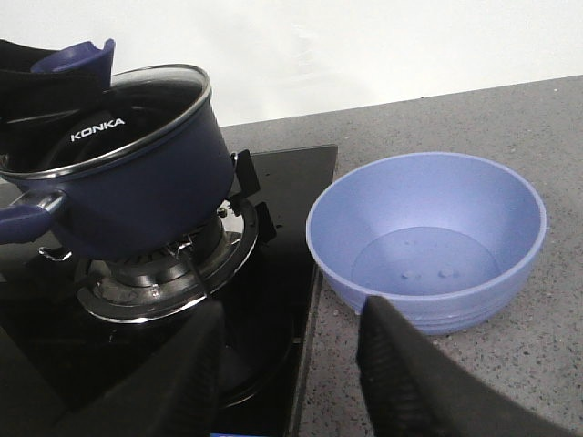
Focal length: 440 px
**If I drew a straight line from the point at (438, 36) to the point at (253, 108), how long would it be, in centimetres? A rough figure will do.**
26

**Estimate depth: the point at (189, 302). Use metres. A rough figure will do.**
0.37

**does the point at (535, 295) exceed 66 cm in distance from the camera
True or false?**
false

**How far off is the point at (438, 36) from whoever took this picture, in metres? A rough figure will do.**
0.54

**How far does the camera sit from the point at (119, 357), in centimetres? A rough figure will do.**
34

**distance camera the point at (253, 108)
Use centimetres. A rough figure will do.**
63

